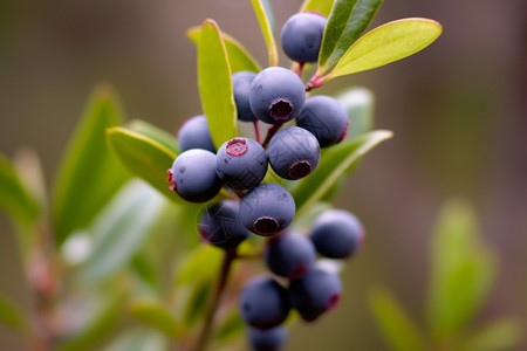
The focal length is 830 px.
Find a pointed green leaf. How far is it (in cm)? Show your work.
Location: (88, 166)
Opposite edges: (60, 243), (109, 88)
Span in the image = √((109 − 60)² + (243 − 88)²) = 163 px
Physical span ≈ 3.9 cm
Depth = focal length × physical span / span in the image = 830 × 3.9 / 163 = 19.9 cm
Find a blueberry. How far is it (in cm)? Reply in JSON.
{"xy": [276, 95], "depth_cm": 13.2}
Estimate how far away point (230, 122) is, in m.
0.14
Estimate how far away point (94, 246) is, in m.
0.21
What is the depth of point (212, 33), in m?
0.14
